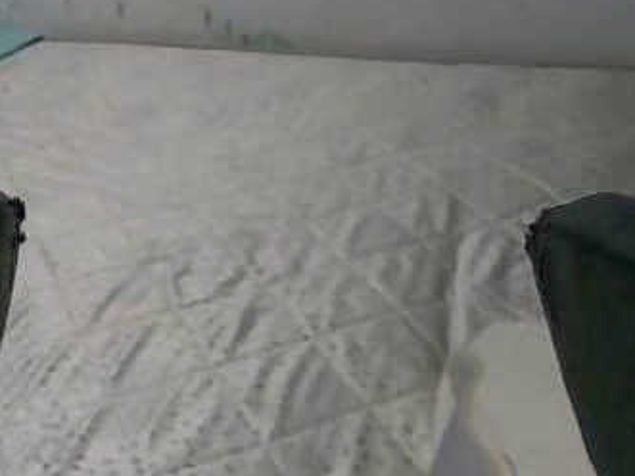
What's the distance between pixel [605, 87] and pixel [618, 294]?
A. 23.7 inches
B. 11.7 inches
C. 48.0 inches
C. 48.0 inches
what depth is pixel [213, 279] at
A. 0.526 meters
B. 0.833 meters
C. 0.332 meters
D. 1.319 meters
B. 0.833 meters
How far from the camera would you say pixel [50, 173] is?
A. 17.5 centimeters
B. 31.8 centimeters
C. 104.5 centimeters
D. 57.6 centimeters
C. 104.5 centimeters
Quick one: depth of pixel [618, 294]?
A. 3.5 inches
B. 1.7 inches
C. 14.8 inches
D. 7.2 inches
A. 3.5 inches
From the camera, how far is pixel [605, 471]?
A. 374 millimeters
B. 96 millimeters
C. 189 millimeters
B. 96 millimeters
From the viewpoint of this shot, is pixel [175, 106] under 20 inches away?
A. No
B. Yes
A. No
